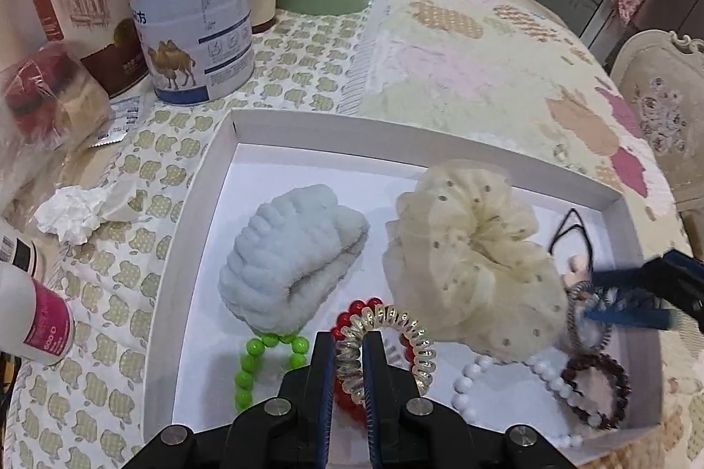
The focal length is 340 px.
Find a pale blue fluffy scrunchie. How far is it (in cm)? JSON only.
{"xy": [290, 261], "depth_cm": 14.9}
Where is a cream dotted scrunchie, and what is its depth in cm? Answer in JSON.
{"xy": [465, 266], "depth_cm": 17.1}
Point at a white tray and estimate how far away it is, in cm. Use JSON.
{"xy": [197, 239], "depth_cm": 18.4}
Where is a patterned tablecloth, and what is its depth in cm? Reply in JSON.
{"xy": [486, 53], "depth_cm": 34.0}
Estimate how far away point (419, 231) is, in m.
0.170
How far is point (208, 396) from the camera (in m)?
0.159
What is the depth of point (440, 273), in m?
0.168
